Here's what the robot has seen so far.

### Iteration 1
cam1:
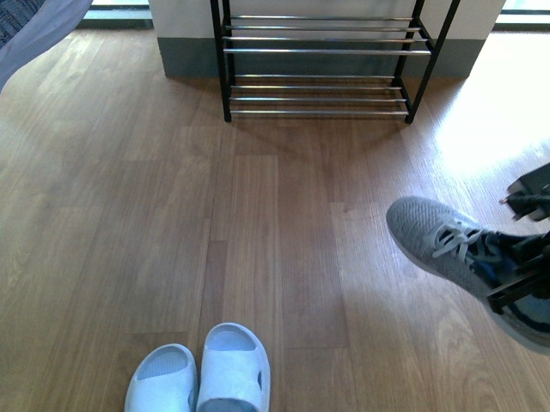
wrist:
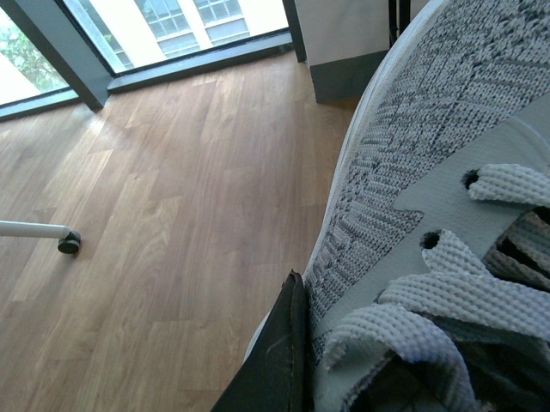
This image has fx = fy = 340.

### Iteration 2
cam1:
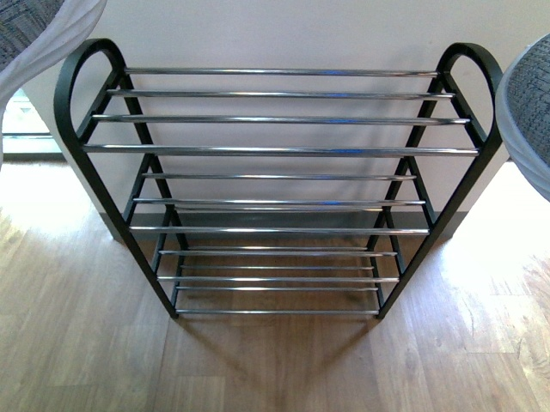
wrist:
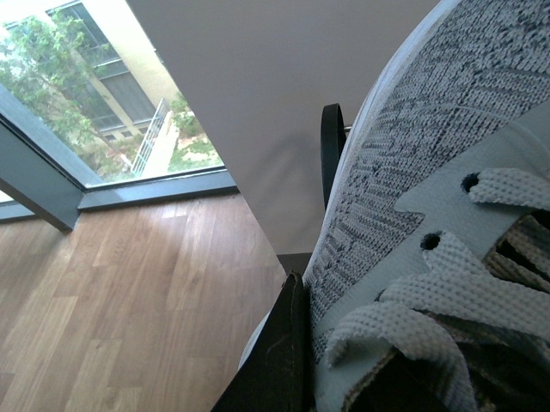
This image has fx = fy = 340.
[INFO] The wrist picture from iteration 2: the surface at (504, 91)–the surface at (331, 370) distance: 6.8 centimeters

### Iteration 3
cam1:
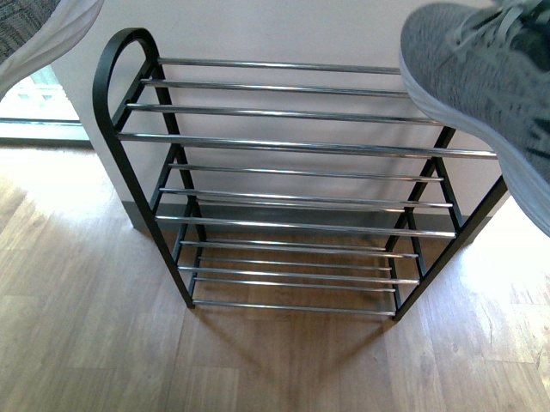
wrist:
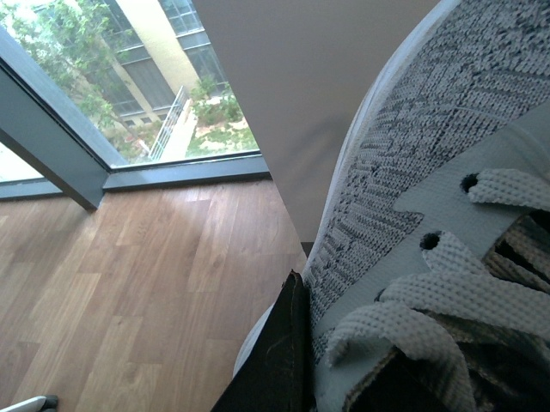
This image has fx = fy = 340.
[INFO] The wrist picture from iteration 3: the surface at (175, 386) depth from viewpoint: 86.8 centimeters
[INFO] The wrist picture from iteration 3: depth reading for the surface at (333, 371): 6.8 centimeters
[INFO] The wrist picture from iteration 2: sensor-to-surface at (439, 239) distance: 6.5 centimeters
